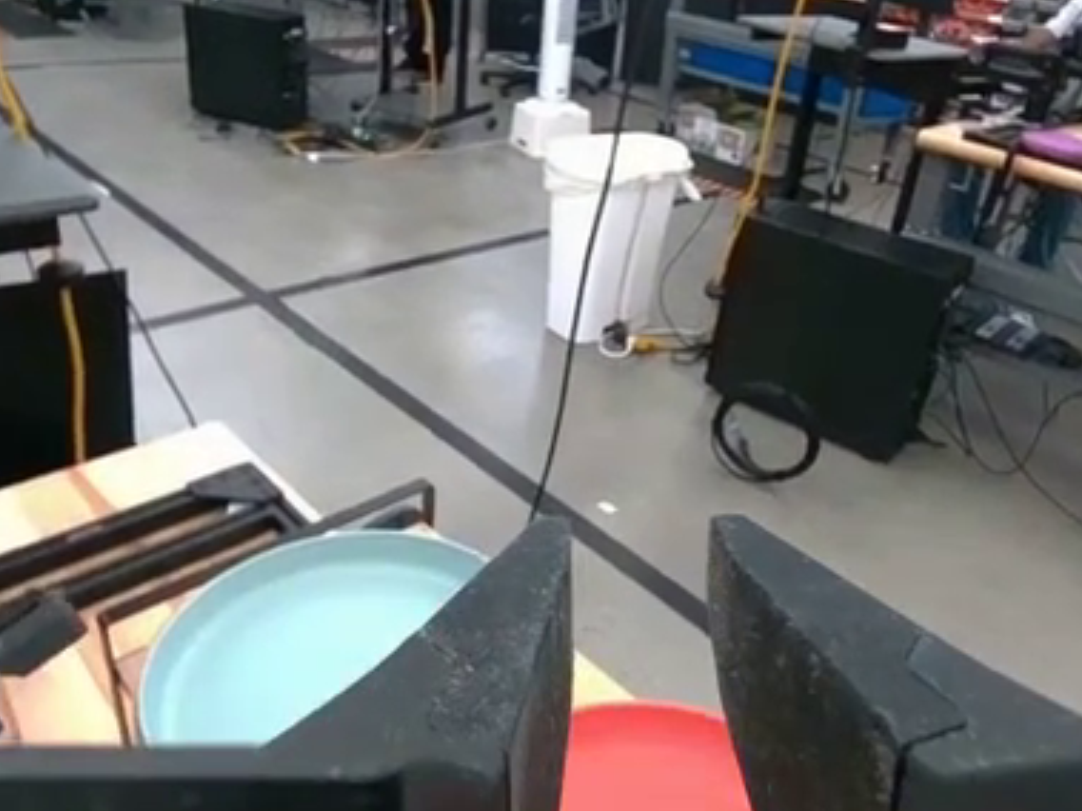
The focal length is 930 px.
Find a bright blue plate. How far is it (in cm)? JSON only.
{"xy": [312, 612], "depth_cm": 50.5}
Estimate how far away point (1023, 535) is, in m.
2.420
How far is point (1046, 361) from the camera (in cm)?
279.8
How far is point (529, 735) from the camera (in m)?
0.068
